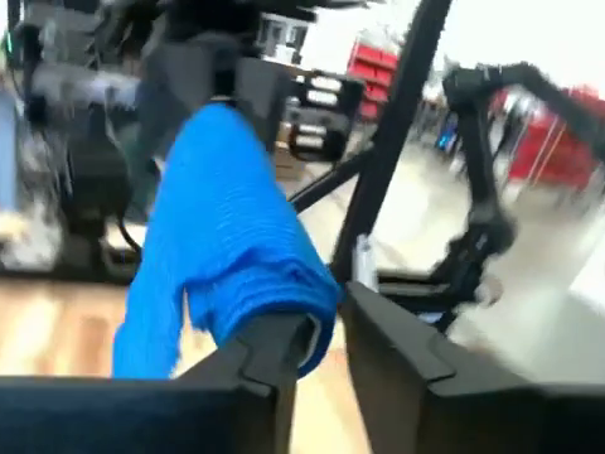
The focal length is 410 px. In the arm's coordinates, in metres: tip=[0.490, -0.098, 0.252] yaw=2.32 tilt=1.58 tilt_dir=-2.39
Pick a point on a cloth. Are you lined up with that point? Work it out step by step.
Cloth: at (232, 246)
Going straight down, the gripper lands at: (316, 301)
Offset right in the picture: about -0.025 m
Offset up in the picture: about 0.005 m
Picture right, in the arm's axes = (cos(yaw), sin(yaw)) = (cos(2.32), sin(2.32)) = (-0.681, 0.732)
Picture up, in the arm's axes = (-sin(yaw), cos(yaw)) = (-0.732, -0.681)
Move = offset right * picture right + offset up * picture up = -0.025 * (-0.681, 0.732) + 0.005 * (-0.732, -0.681) = (0.013, -0.022) m
New position = tip + move = (0.490, -0.098) + (0.013, -0.022) = (0.503, -0.120) m
Distance to move = sqrt(0.013^2 + (-0.022)^2) = 0.026 m
Lined up (within 0.02 m)? 0.026 >= 0.02, so no
